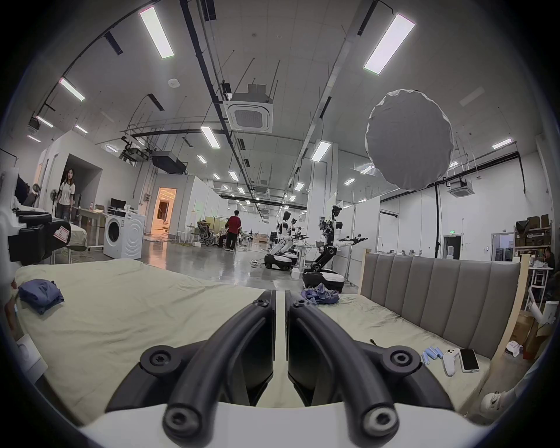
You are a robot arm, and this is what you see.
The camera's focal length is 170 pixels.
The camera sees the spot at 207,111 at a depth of 5.08 metres.
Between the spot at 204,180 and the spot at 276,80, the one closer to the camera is the spot at 276,80.
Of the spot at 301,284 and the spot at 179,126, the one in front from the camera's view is the spot at 301,284.
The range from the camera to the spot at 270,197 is 9.15 metres.
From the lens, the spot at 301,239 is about 4.75 metres away.
